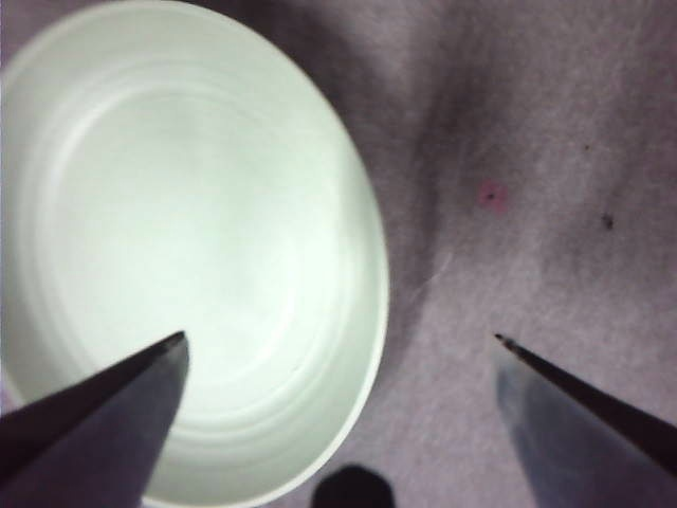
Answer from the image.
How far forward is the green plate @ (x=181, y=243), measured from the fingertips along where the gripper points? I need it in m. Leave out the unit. 0.094
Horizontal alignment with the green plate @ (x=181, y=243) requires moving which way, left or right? left
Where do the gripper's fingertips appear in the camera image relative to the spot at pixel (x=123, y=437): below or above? above
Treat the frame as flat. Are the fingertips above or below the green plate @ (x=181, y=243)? below
